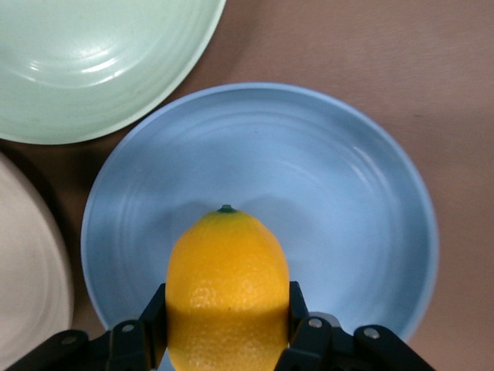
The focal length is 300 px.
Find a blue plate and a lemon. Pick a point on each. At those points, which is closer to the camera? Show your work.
Blue plate: pixel (282, 152), depth ≈ 16.5 cm
Lemon: pixel (227, 295), depth ≈ 11.9 cm
Comparison: 11.9 < 16.5
Closer: lemon
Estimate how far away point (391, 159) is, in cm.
15.9
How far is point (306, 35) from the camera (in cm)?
16.1
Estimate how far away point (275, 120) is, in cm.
15.9
